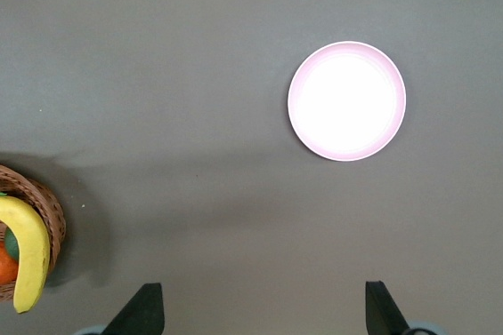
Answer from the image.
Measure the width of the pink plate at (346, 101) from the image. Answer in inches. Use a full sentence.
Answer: The width of the pink plate at (346, 101) is 7.9 inches.
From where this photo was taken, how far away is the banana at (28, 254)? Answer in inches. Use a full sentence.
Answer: The range from the camera to the banana at (28, 254) is 20.6 inches.
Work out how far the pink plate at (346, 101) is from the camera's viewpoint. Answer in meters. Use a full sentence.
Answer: Looking through the camera, the pink plate at (346, 101) is about 0.588 meters away.
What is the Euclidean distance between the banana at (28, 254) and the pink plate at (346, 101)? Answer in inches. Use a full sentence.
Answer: The estimated distance from the pink plate at (346, 101) to the banana at (28, 254) is 22.0 inches.
